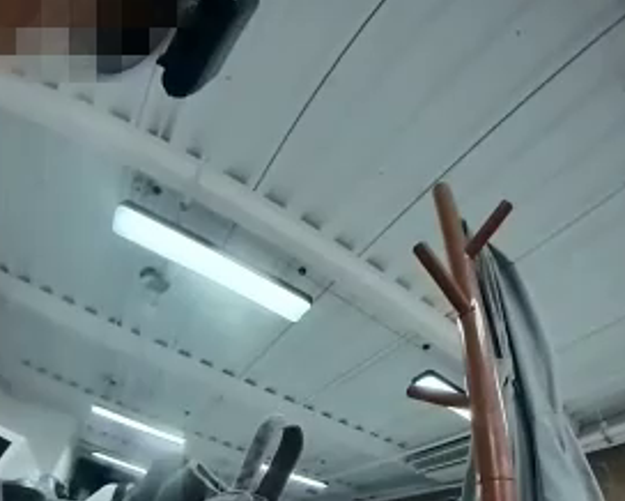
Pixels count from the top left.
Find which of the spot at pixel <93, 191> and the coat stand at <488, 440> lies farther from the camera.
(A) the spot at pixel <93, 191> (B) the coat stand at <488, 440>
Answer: A
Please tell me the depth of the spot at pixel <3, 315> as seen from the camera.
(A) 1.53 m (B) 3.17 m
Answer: B
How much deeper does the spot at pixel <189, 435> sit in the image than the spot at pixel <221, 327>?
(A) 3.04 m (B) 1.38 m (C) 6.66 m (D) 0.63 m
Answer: B
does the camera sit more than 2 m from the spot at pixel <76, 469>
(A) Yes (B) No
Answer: A
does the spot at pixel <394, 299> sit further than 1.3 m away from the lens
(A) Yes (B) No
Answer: A
